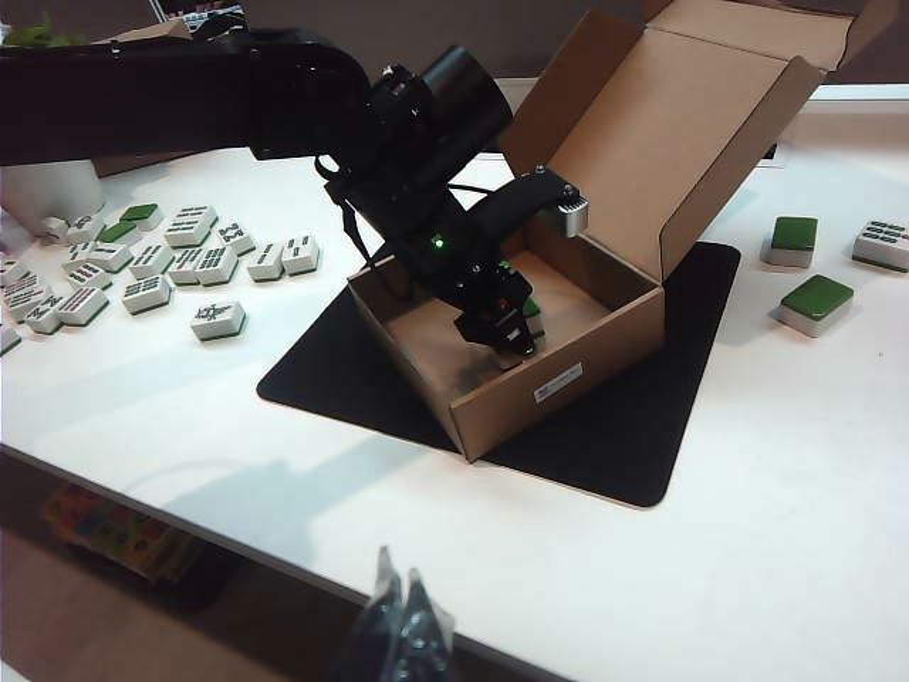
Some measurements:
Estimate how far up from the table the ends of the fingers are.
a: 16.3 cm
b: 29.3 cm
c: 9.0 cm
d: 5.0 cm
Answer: b
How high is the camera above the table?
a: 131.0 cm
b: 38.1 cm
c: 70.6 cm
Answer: b
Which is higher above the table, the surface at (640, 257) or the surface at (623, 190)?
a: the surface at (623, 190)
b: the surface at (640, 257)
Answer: a
